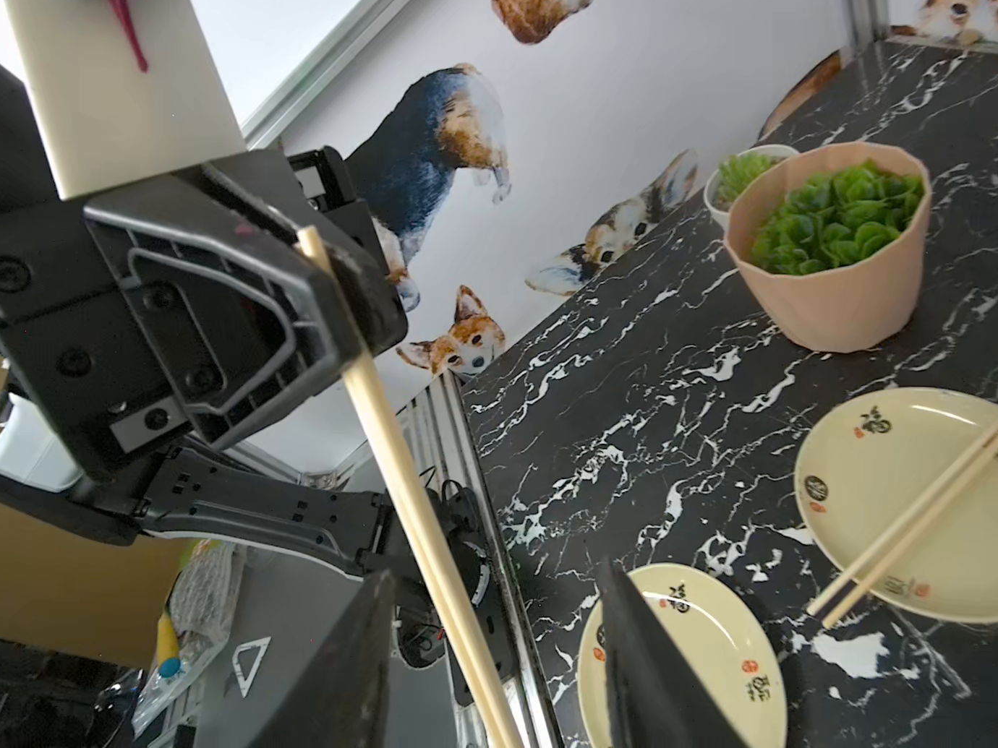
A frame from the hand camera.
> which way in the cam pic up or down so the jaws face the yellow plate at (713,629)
down
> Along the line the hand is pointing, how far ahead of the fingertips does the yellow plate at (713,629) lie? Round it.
0.17 m
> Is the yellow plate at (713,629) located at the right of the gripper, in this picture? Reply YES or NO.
YES
